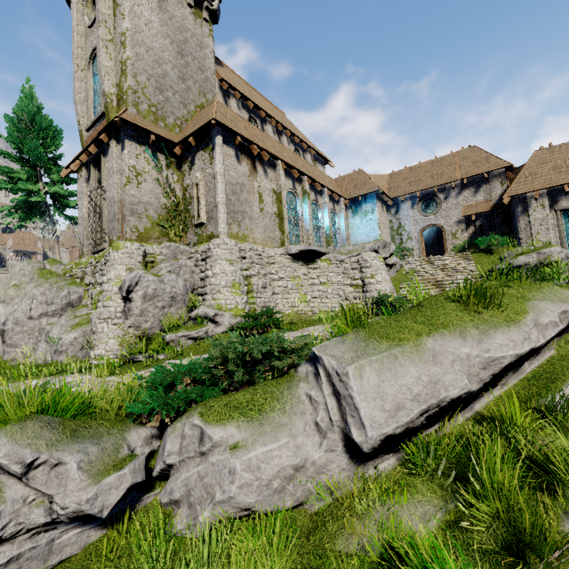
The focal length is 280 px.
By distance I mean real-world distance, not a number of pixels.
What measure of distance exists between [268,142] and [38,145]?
1471cm

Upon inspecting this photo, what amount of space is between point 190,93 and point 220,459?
19.6 meters

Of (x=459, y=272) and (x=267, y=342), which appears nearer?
(x=267, y=342)

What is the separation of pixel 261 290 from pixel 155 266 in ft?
17.0

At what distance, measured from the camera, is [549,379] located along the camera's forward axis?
5398 mm

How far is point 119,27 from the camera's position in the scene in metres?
14.4

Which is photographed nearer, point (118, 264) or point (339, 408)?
point (339, 408)

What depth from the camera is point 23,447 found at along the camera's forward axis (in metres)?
3.61

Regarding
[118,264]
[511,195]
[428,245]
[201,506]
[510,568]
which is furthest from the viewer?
[428,245]

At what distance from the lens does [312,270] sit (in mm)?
16797

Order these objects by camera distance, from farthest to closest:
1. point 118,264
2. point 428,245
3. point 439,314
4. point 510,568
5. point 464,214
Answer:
point 428,245 → point 464,214 → point 118,264 → point 439,314 → point 510,568

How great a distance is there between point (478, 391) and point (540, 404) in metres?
1.13

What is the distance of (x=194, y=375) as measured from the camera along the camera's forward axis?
18.1ft

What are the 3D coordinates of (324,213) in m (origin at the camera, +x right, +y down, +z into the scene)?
(3.22, -5.62, 22.64)

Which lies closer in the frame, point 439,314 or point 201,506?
point 201,506

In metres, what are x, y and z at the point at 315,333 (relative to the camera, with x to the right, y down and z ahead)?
(0.97, 1.57, 9.03)

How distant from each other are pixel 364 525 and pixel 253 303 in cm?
1031

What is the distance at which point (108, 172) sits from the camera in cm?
1406

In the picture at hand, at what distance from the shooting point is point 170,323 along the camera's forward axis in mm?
11398

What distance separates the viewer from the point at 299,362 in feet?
18.3

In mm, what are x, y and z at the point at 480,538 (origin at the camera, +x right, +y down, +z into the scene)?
(2431, 3147, 3527)

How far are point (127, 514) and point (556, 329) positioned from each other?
26.1 ft

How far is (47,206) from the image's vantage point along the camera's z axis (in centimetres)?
1991
